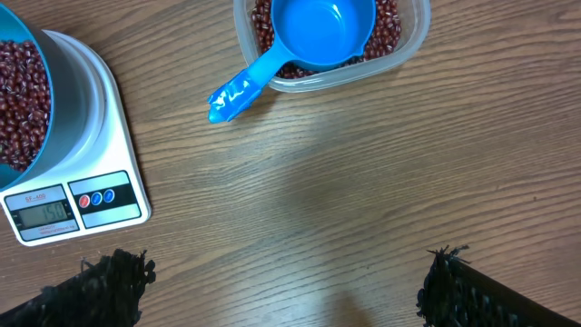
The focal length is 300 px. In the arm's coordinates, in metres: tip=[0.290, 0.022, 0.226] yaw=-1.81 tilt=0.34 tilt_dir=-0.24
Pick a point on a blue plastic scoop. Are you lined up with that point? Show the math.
Blue plastic scoop: pixel (313, 32)
Spot straight below the gripper: (288, 175)
Gap right in the image ≈ 0.021 m
Gap up in the image ≈ 0.137 m
Image right, in the arm's axes = (cos(yaw), sin(yaw)) = (cos(-1.81), sin(-1.81)) = (-0.237, -0.972)
Image up, in the arm's axes = (-sin(yaw), cos(yaw)) = (0.972, -0.237)
Move = gap right · image right + gap up · image up = 0.021 · (-0.237, -0.972) + 0.137 · (0.972, -0.237) = (0.128, -0.053) m
Target = tip + move = (0.290, 0.022) + (0.128, -0.053) = (0.418, -0.031) m
Distance to move = √(0.128² + (-0.053)²) = 0.139 m
Lined up (within 0.02 m)? 0.139 ≥ 0.02, so no
